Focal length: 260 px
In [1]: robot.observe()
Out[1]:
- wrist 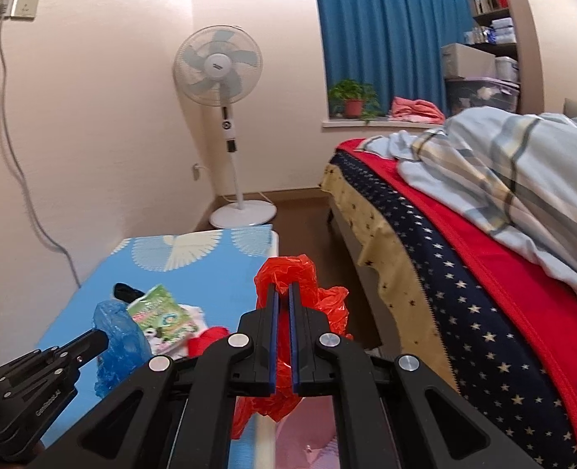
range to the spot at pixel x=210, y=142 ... 1489 mm
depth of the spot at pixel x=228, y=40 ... 930 mm
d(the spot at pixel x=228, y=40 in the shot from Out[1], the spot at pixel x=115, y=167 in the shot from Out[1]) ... 817 mm
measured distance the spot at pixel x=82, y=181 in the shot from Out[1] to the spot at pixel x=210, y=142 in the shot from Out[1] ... 1107 mm
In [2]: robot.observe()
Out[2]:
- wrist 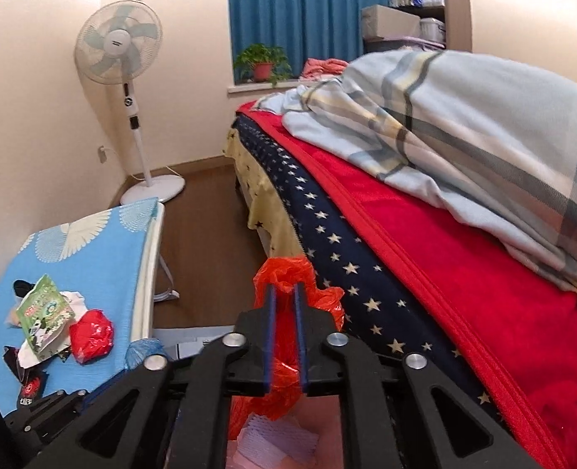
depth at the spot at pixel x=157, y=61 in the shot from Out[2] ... 1043 mm
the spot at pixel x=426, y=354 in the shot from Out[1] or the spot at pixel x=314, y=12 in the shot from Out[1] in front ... The spot at pixel x=426, y=354 in the shot from Out[1]
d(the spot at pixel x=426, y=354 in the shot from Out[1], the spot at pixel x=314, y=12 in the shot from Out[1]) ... 1708 mm
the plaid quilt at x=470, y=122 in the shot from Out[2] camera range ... 200 mm
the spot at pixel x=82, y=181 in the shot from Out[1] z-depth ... 476 mm
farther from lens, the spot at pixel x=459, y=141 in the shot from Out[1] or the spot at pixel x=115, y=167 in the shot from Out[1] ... The spot at pixel x=115, y=167 in the shot from Out[1]
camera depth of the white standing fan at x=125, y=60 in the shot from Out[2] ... 795 mm
